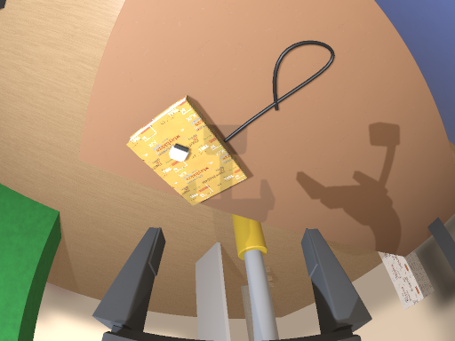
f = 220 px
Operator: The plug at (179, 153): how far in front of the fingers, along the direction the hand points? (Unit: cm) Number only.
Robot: 21.7
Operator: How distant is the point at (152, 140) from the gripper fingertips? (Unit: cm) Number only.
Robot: 25.8
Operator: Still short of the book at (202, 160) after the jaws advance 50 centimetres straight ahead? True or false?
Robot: False
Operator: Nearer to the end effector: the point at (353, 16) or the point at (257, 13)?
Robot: point at (257, 13)
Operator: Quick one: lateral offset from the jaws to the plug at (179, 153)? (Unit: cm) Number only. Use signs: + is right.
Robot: -8.9
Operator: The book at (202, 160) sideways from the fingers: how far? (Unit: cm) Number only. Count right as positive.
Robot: -5.4
